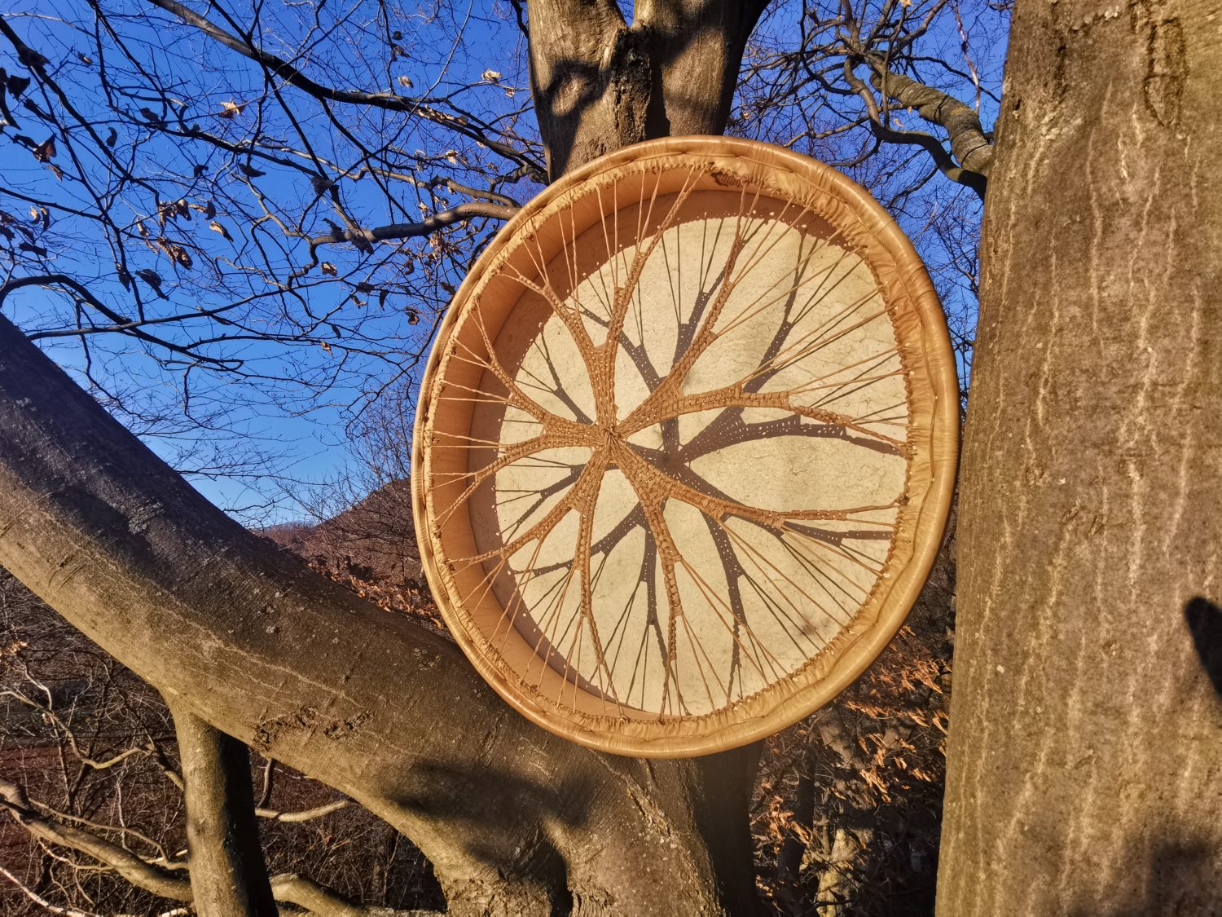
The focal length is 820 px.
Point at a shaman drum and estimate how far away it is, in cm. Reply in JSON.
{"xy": [686, 445], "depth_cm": 71.4}
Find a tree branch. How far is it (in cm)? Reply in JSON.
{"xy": [940, 115], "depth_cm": 160.4}
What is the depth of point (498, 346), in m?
0.82
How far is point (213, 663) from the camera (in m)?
0.71
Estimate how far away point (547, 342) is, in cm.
79.9
